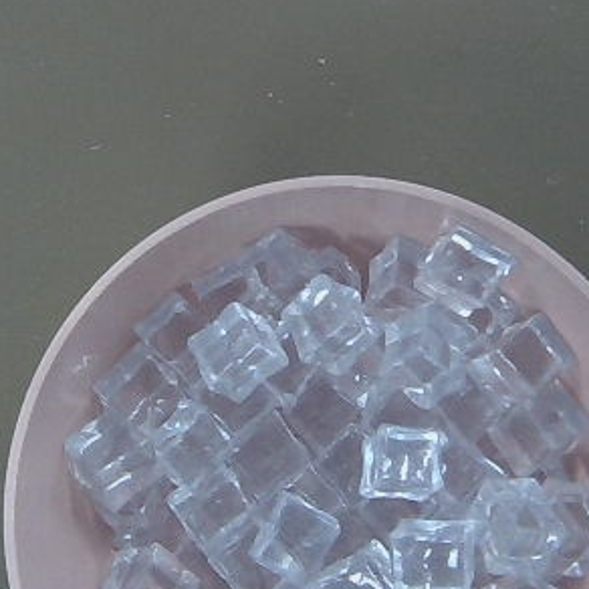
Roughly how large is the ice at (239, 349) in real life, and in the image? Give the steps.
Actual size ≈ 2.8 cm
Edge pixels: (204, 378), (271, 324)
Apparent size = √((271 - 204)² + (378 - 324)²) = 86 px
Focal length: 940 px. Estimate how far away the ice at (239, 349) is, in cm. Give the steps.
Depth = focal length · actual size / apparent size = 940 · 2.8 / 86 = 30.6 cm
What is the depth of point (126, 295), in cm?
29.7
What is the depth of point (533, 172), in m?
0.371
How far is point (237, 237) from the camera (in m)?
0.307
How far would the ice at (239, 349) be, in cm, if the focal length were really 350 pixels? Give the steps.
Depth = focal length · actual size / apparent size = 350 · 2.8 / 86 = 11.4 cm
